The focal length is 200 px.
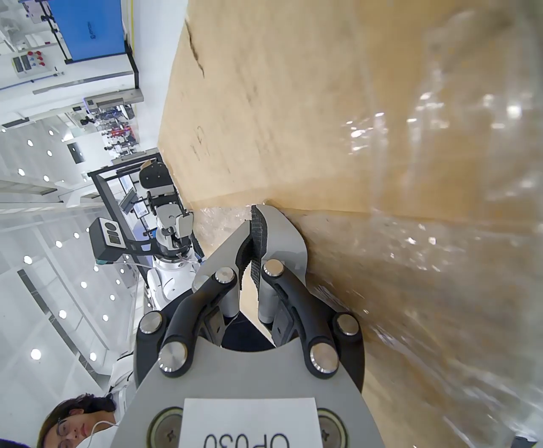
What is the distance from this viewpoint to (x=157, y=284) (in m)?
0.411

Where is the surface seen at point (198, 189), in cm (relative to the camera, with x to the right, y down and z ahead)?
(-6.6, -2.7, 21.0)

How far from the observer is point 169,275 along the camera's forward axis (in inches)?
15.64

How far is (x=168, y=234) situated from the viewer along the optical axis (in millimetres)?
327

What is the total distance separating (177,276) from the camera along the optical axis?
40.0cm

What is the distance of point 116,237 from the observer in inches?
12.28

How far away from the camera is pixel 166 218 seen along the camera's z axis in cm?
33.1

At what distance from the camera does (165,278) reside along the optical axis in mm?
401

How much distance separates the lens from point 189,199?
25.0 centimetres

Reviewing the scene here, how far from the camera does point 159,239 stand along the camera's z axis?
1.148 feet
